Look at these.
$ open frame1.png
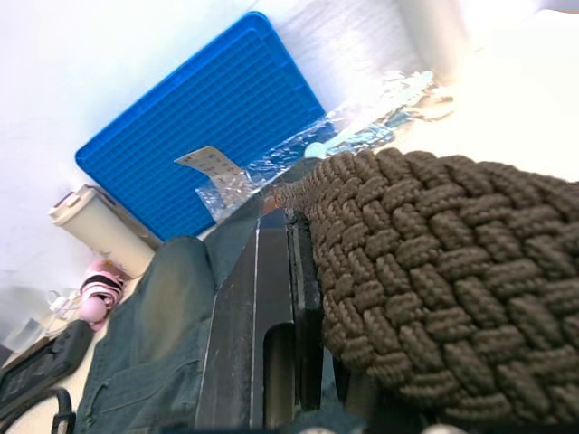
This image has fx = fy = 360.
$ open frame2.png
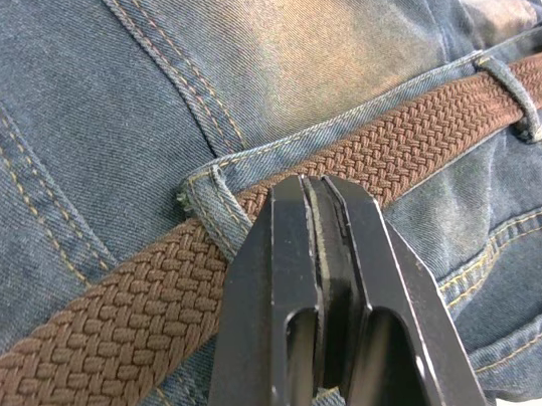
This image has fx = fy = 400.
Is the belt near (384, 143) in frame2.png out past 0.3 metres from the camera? no
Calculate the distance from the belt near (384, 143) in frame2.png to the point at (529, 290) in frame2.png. Somewhere around 0.086 metres.
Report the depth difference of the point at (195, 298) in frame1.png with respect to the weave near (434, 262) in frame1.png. My estimate is 0.372 metres.
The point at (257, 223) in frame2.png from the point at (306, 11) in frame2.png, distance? My estimate is 0.117 metres.
